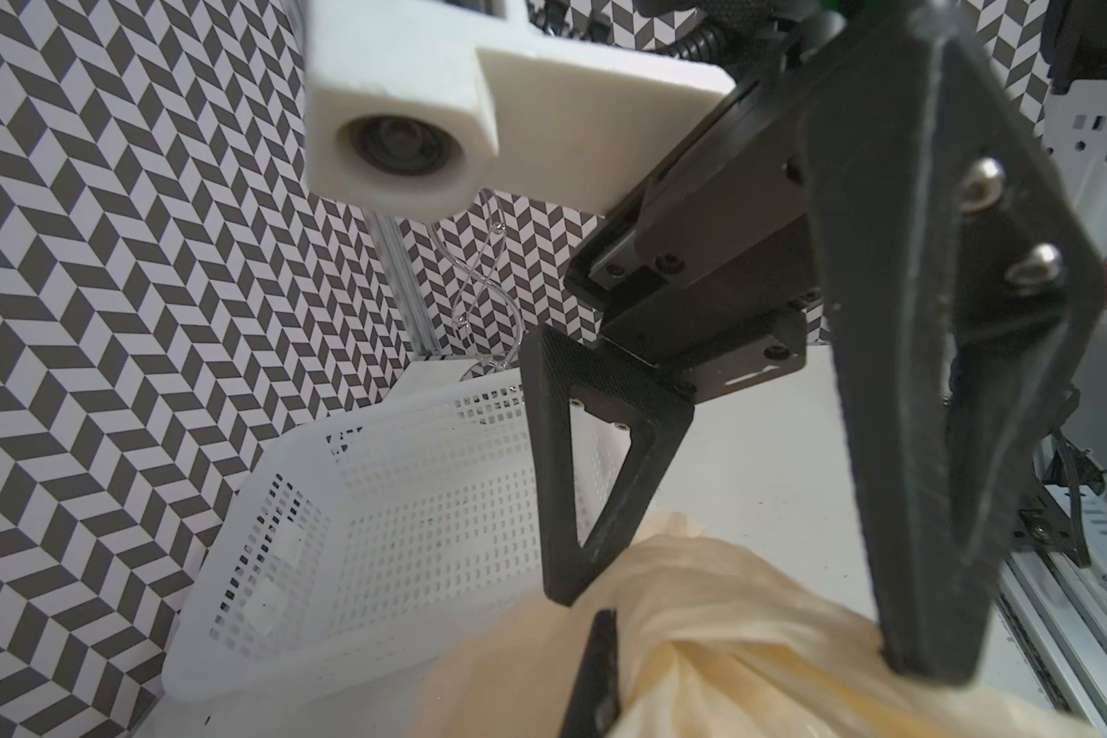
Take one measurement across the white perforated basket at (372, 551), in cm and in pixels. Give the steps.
Actual size ≈ 25.8 cm
Edges: (314, 422), (378, 676)
Size in the image = √((378 − 314)² + (676 − 422)²) = 262 px
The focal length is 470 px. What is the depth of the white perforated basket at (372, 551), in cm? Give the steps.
Depth = focal length × actual size ÷ size in the image = 470 × 25.8 ÷ 262 = 46.3 cm
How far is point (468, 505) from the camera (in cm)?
52.2
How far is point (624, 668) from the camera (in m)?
0.075
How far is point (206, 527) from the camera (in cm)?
46.5
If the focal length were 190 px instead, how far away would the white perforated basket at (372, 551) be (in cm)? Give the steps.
Depth = focal length × actual size ÷ size in the image = 190 × 25.8 ÷ 262 = 18.7 cm
